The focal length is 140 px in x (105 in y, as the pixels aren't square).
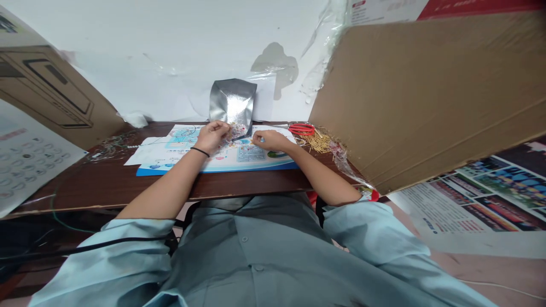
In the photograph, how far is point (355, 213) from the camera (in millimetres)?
230

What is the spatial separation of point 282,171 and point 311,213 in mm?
197

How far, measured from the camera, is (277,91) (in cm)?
46.9

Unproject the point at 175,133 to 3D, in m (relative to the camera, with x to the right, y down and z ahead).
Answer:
(-0.319, -0.090, 0.456)

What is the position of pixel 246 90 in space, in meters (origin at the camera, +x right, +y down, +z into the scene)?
(-0.080, -0.275, 0.442)

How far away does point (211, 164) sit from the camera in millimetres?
361

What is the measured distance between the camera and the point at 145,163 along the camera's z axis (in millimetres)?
342

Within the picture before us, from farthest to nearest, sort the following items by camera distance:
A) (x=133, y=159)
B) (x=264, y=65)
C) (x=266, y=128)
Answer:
(x=266, y=128), (x=264, y=65), (x=133, y=159)

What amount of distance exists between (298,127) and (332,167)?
25.2cm

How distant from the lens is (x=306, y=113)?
567 millimetres

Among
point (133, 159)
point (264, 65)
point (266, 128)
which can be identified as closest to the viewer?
point (133, 159)

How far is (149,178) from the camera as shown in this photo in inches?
12.98

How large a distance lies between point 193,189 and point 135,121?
1.336 feet

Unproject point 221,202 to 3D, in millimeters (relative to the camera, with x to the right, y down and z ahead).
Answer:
(-156, 204, 429)

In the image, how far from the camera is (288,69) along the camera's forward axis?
1.370ft

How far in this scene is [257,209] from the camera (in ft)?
1.32

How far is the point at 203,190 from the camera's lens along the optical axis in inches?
11.96

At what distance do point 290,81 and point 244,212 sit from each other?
1.837 ft

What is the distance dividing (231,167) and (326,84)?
1.493 ft

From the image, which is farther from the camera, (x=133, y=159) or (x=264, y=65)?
(x=264, y=65)

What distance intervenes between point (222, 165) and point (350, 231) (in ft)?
1.05
